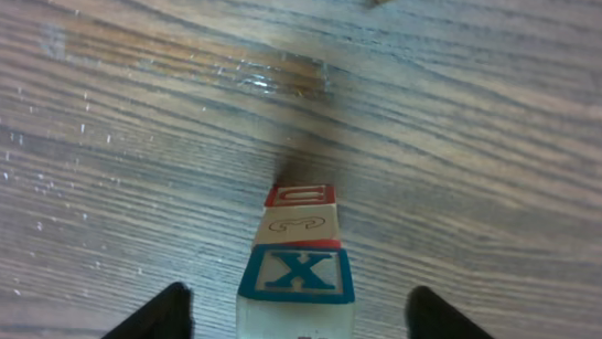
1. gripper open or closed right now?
It's open, with the two dark fingertips spread apart.
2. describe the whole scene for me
Letter blocks with blue and red markings sit on a wood-grain surface, and the nearest one shows a blue-framed X. Two dark, blurry gripper tips come in at the bottom, one on each side of the blocks. The wood has scattered light specks and a shiny, worn brown patch toward the upper left.
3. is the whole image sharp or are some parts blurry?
The blocks and the nearby wood grain are fairly sharp, but the dark gripper tips at the bottom are blurry.
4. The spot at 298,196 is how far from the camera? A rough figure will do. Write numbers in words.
one hundred fifty-eight millimetres
